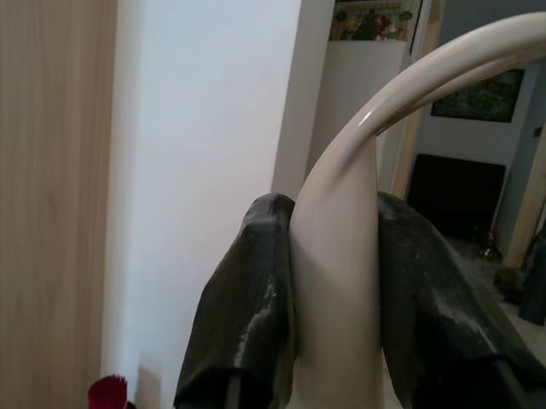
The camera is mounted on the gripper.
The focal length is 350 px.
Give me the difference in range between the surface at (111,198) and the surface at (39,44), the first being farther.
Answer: 13.2 centimetres.
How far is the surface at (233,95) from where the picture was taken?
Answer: 59.6 centimetres.
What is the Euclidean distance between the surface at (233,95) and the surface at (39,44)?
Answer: 38.7 centimetres.
